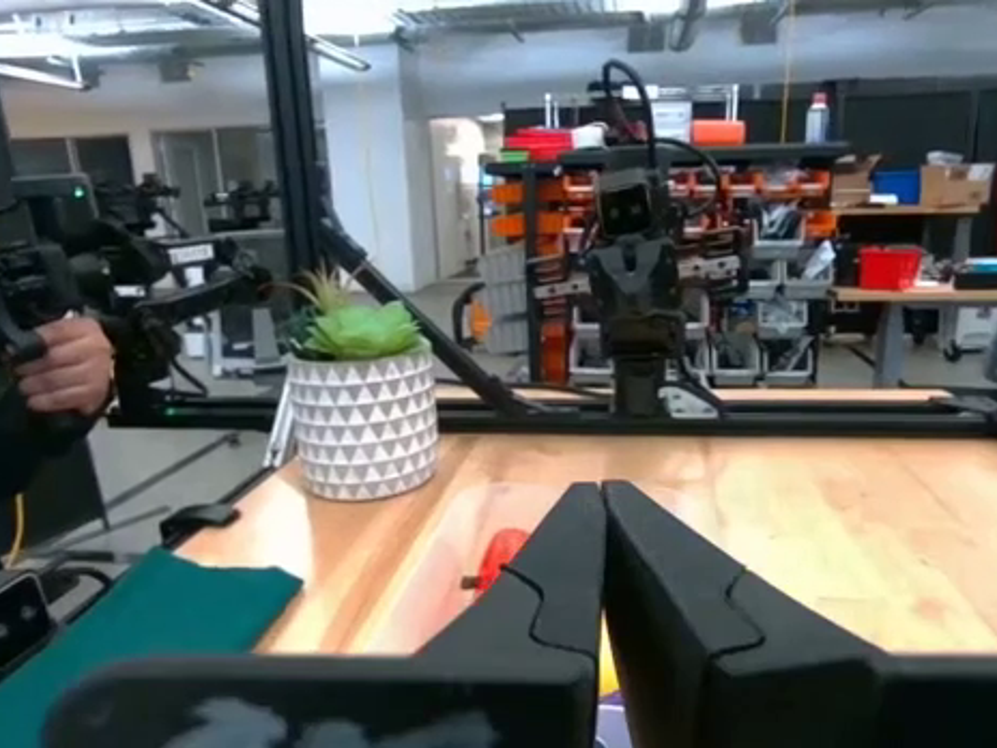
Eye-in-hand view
For a two-finger grasp, how wide is the white faceted pot located at (366, 398)?
around 12.5 cm
Checking: how far is the white faceted pot located at (366, 398) from my camera right now?
around 60.0 cm
Range to the dark green cloth located at (179, 609)?
around 43.7 cm
I want to know how far the dark green cloth located at (179, 609) is from the white faceted pot located at (366, 398).
around 22.4 cm
